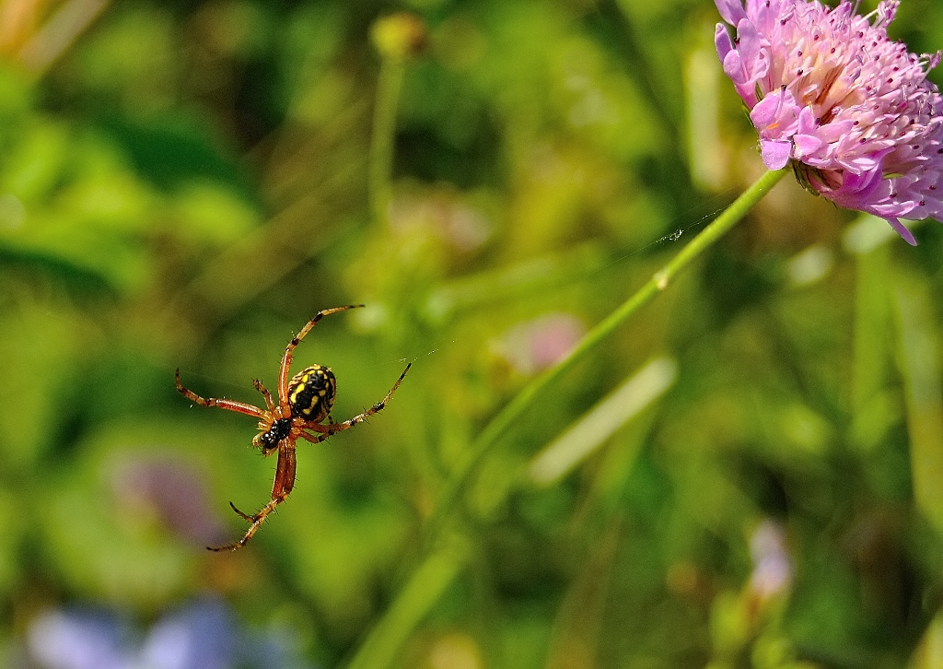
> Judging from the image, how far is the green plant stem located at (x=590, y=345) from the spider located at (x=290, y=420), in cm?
5.2
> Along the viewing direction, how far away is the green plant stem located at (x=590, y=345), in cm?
14.6
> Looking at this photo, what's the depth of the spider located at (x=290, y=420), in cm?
18.3
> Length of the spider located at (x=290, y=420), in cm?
3.6
